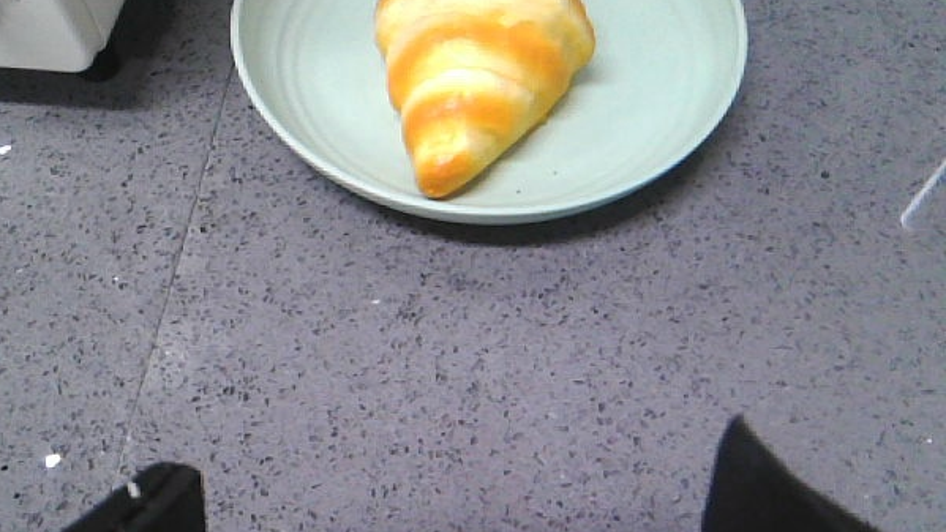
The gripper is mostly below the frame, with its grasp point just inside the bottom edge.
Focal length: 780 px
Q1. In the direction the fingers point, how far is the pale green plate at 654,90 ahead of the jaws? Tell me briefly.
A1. Still 22.0 cm.

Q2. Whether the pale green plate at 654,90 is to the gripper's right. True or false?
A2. true

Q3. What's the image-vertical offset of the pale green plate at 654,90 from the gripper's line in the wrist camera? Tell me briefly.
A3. Roughly 4.0 cm up.

